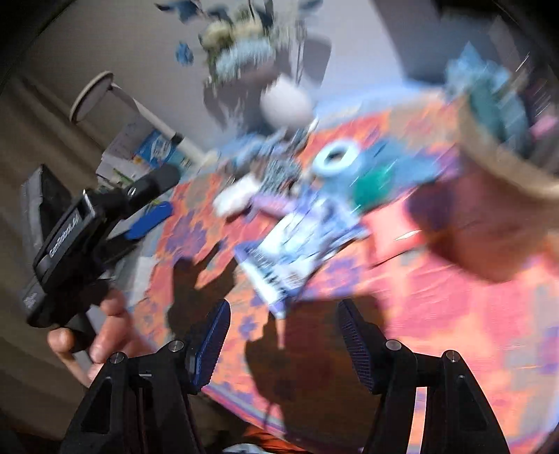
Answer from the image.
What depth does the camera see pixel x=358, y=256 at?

20.3cm, roughly.

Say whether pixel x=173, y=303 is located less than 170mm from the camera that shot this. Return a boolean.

false

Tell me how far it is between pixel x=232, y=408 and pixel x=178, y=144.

Around 65.6cm.

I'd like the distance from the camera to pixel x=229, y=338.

The depth is 24.2cm.

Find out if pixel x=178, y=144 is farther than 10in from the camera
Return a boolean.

true

